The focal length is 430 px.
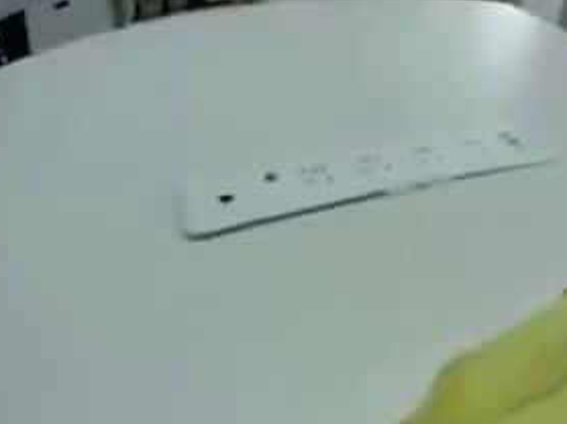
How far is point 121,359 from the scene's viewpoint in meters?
0.191

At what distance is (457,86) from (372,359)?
335 mm

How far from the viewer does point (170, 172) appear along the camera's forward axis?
1.021 ft

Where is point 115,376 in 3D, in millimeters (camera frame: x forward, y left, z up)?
(185, 85, -73)

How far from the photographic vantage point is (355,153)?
311mm

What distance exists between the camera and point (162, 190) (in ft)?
0.963

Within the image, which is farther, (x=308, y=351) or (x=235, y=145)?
(x=235, y=145)

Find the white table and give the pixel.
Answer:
(54, 323)

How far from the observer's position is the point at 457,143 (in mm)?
317

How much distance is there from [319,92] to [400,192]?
0.559ft

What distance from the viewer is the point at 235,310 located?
0.686 ft

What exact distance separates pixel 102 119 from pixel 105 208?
156mm

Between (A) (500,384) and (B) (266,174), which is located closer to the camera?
(A) (500,384)

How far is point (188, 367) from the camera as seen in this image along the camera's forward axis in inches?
7.31

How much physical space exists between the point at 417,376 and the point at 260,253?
10.8 centimetres

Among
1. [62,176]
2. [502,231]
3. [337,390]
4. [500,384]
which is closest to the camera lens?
[500,384]

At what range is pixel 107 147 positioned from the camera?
13.90 inches

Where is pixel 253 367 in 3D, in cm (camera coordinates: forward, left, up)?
(18.3, 1.6, -6.7)
